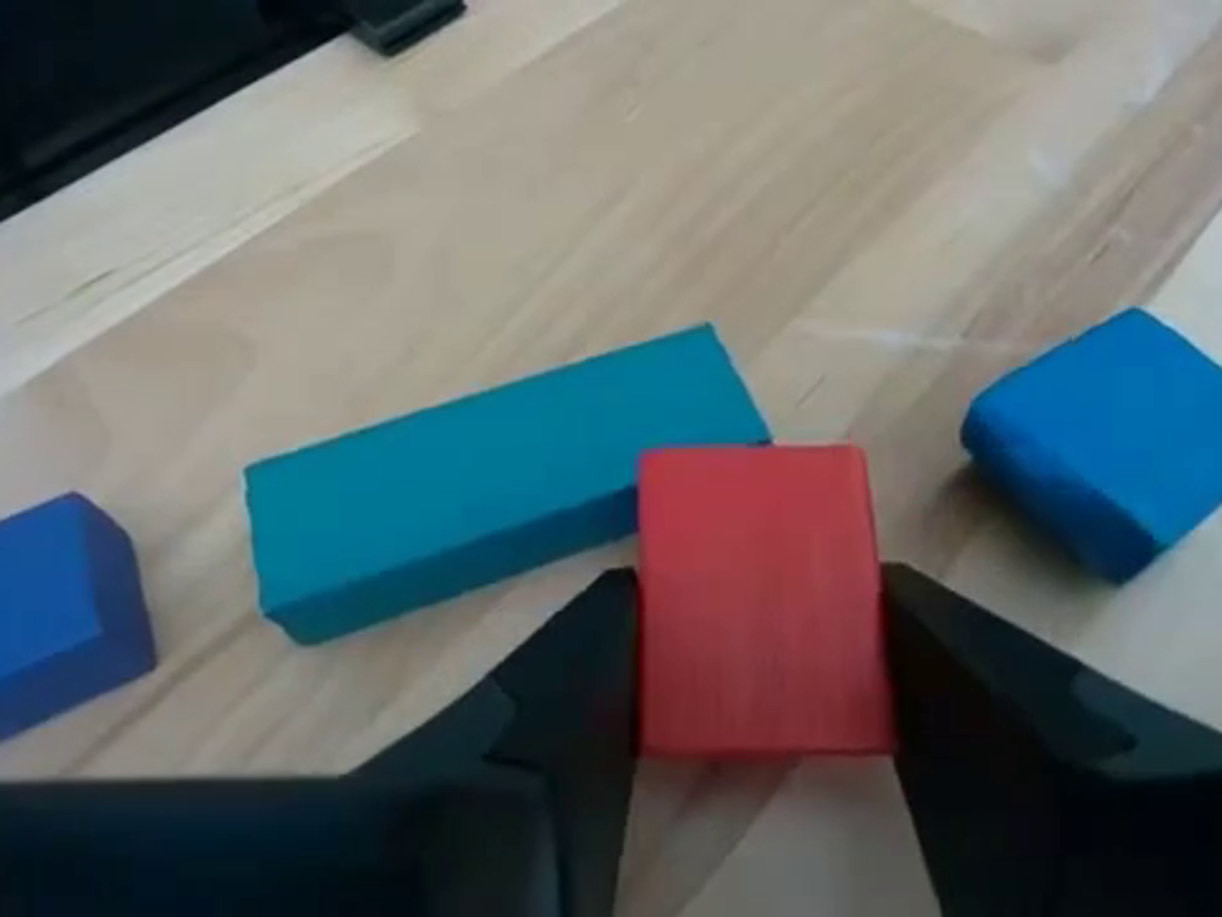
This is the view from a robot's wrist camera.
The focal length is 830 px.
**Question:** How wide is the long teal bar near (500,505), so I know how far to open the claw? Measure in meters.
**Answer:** 0.026 meters

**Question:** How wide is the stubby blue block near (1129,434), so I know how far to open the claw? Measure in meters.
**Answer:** 0.035 meters

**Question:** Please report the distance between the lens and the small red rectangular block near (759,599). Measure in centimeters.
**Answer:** 9.9 centimeters

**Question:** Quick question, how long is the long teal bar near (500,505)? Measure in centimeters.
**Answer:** 7.2 centimeters

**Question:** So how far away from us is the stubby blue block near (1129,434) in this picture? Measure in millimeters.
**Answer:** 109 millimeters

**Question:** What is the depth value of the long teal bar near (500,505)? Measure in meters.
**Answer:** 0.112 meters

